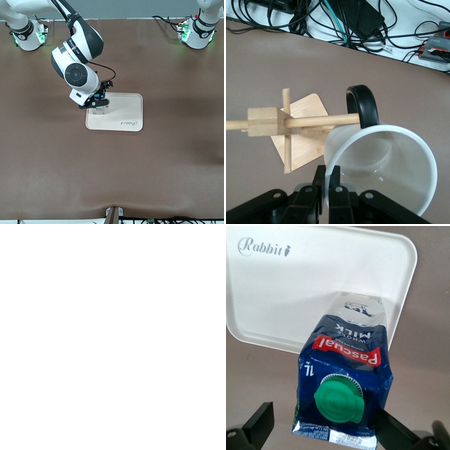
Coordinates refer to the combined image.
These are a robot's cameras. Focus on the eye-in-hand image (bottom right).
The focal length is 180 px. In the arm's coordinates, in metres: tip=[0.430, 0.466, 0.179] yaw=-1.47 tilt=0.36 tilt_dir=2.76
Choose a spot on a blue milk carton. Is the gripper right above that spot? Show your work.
Blue milk carton: pixel (344, 380)
Going straight down, the gripper lands at: (326, 404)
Gap right in the picture ≈ 0.020 m
Gap up in the picture ≈ 0.046 m
Picture right, in the arm's axes = (cos(yaw), sin(yaw)) = (cos(-1.47), sin(-1.47)) = (0.101, -0.995)
Picture up, in the arm's axes = (-sin(yaw), cos(yaw)) = (0.995, 0.101)
Move = gap right × picture right + gap up × picture up = 0.020 × (0.101, -0.995) + 0.046 × (0.995, 0.101) = (0.048, -0.015) m
Goal = tip + move = (0.430, 0.466) + (0.048, -0.015) = (0.478, 0.451) m
Length of the move = √(0.048² + (-0.015)²) = 0.050 m
Lined up (within 0.02 m)? 0.050 ≥ 0.02, so no
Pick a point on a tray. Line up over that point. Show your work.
Tray: pixel (328, 282)
Going straight down, the gripper lands at: (326, 404)
Gap right in the picture ≈ -0.033 m
Gap up in the picture ≈ 0.084 m
Picture right, in the arm's axes = (cos(yaw), sin(yaw)) = (cos(-1.47), sin(-1.47)) = (0.101, -0.995)
Picture up, in the arm's axes = (-sin(yaw), cos(yaw)) = (0.995, 0.101)
Move = gap right × picture right + gap up × picture up = -0.033 × (0.101, -0.995) + 0.084 × (0.995, 0.101) = (0.080, 0.041) m
Goal = tip + move = (0.430, 0.466) + (0.080, 0.041) = (0.510, 0.507) m
Length of the move = √(0.080² + 0.041²) = 0.090 m
Lined up before moving (within 0.02 m)? 0.090 ≥ 0.02, so no
